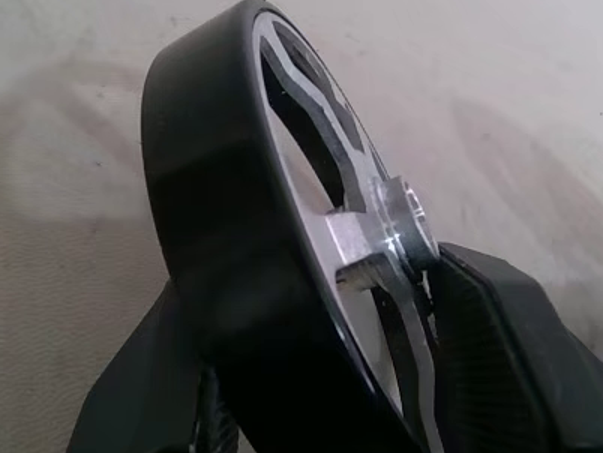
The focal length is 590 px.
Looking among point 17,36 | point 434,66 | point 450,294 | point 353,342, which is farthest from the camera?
point 434,66

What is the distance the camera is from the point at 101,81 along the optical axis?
132 millimetres

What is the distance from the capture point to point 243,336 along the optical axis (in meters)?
0.07

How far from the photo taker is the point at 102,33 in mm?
140

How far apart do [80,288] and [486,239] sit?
12.8cm

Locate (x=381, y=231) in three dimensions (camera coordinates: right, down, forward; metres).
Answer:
(0.013, 0.001, 0.100)

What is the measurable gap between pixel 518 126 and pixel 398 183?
0.16 m

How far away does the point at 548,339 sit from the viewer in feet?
0.23

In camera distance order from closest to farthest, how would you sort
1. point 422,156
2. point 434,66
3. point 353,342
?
point 353,342 → point 422,156 → point 434,66

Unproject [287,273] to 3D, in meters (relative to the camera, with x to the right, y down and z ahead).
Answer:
(-0.002, 0.005, 0.066)

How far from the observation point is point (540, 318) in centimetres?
7.4

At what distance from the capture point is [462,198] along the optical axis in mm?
192

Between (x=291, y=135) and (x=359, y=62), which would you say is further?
(x=359, y=62)

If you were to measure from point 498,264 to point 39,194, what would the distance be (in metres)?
0.08

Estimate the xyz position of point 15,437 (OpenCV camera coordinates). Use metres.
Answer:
(-0.042, 0.031, 0.086)

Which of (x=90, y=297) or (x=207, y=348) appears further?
(x=90, y=297)

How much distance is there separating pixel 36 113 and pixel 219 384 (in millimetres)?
78

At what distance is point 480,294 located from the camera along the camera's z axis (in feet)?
0.26

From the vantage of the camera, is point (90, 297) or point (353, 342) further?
point (90, 297)

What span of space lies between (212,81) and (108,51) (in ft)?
0.24

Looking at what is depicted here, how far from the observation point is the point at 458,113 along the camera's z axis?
0.732ft

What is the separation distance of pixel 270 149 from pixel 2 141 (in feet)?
0.22

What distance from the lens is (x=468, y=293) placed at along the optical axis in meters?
0.08
